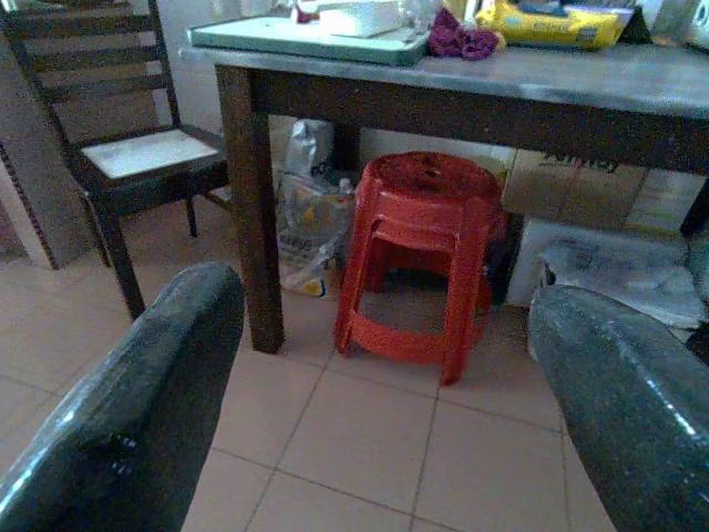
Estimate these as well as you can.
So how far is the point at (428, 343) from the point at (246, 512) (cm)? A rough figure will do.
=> About 49 cm.
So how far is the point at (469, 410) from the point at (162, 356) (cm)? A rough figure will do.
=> About 102 cm.
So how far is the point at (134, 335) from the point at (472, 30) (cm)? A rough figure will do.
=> About 78 cm.
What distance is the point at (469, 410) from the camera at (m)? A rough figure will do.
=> I'd say 0.99 m.
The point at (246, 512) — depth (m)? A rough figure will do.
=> 0.82 m, roughly.
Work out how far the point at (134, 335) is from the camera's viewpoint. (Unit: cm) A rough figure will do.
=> About 7 cm from the camera.
